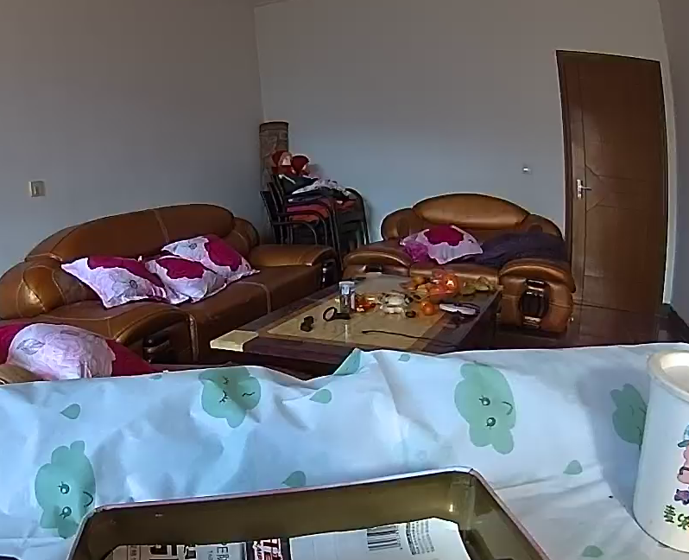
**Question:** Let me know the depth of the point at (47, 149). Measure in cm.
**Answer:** Depth: 265.1 cm.

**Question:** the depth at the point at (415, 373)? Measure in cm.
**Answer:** I'd say 36.0 cm.

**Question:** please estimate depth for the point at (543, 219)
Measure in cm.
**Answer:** Around 386.2 cm.

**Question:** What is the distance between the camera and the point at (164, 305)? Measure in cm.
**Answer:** Estimated at 231.0 cm.

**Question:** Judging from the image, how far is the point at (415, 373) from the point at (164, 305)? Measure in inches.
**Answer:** Somewhere around 83.9 in.

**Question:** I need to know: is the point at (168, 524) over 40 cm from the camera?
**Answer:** Nope.

